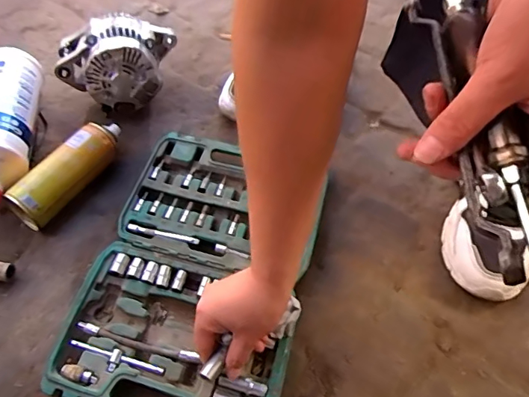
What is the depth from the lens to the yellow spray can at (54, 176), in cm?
66.0
